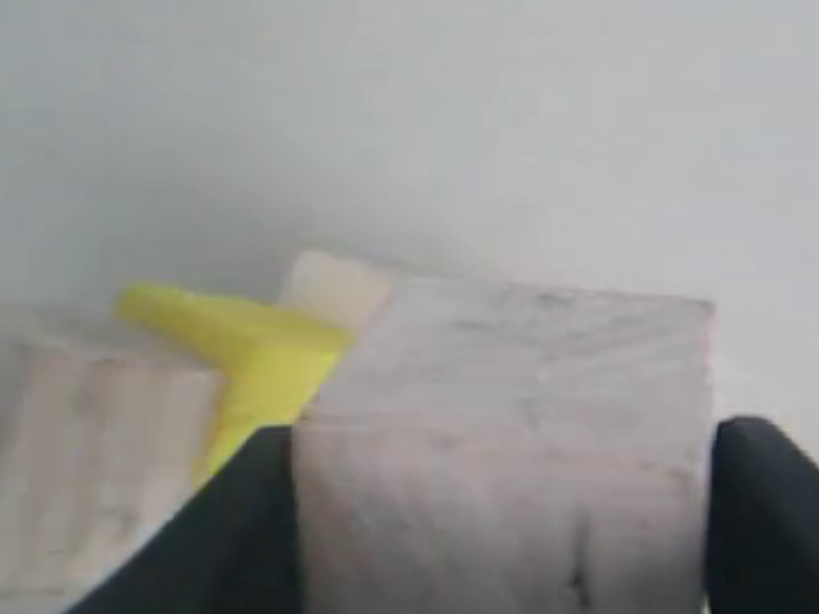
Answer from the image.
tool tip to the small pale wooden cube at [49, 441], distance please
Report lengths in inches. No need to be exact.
6 in.
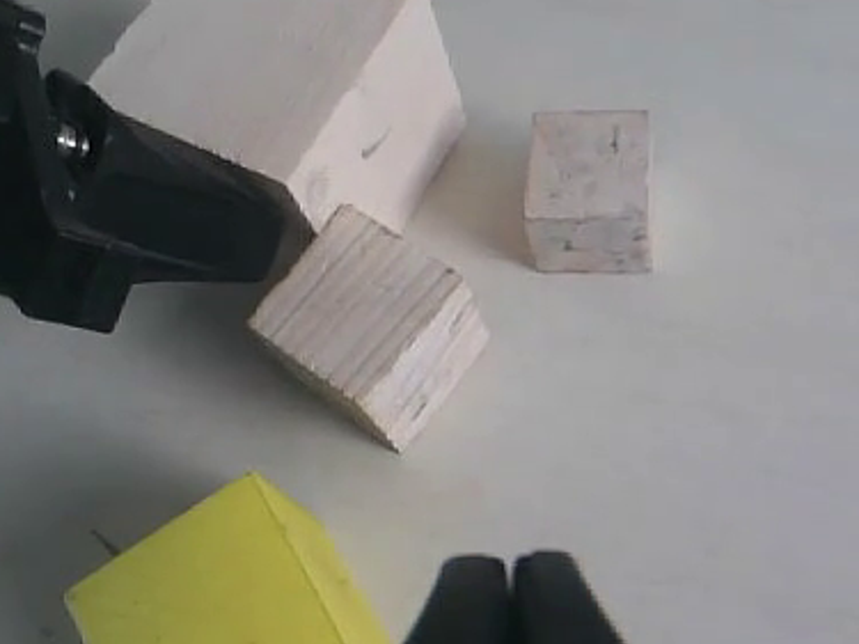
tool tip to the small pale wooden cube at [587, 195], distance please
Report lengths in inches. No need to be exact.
10 in.
